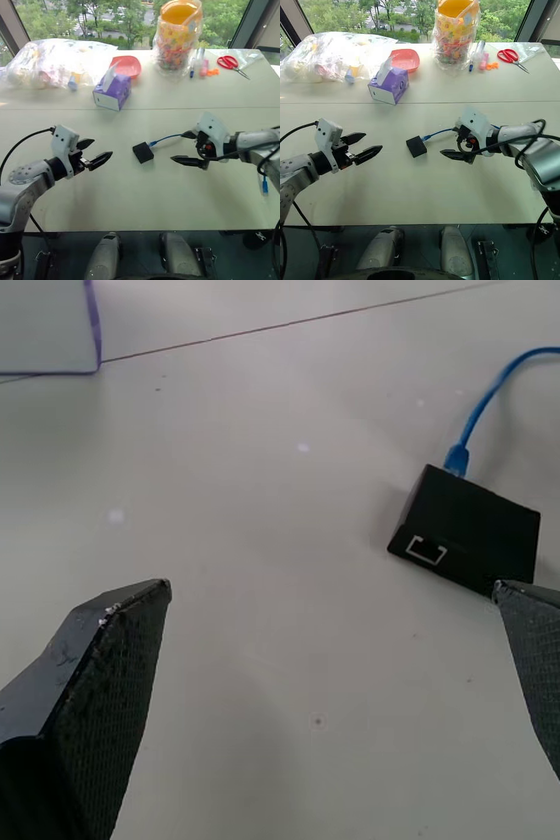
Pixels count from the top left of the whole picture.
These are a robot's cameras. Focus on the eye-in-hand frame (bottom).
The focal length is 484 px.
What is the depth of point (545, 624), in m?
0.08
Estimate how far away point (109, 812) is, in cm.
7.0
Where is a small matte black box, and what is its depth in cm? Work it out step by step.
Location: (465, 533)
Endpoints: (406, 506), (534, 565)
Apparent size = sqrt((534 - 406)^2 + (565 - 506)^2) = 141 px
True size: about 5.7 cm
Distance from the camera = focal length * true size / apparent size = 484 * 5.7 / 141 = 19.6 cm
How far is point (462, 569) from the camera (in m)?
0.20
